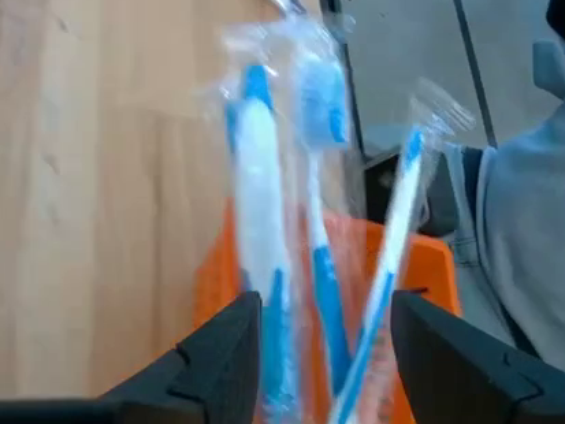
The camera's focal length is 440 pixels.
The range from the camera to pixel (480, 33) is 228.2 cm.
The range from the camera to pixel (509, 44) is 243.4 cm.
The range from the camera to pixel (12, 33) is 18.3 cm.
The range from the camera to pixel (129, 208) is 18.5 cm.
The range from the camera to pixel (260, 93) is 12.8 cm.
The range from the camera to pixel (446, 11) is 215.9 cm.
